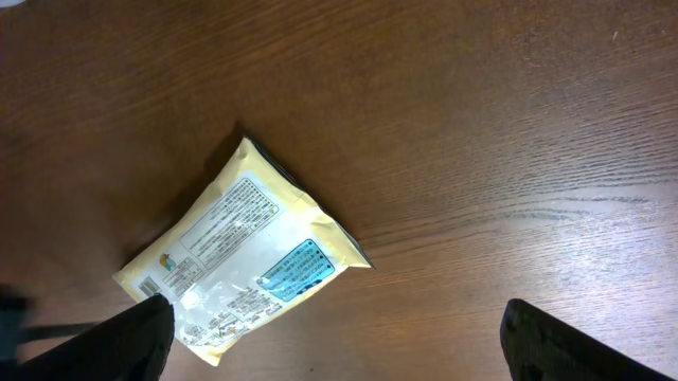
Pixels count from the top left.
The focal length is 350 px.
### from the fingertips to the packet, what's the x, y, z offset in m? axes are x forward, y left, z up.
(0.173, 0.062, -0.012)

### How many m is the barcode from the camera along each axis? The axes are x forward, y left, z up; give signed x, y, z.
(0.303, 0.165, -0.087)

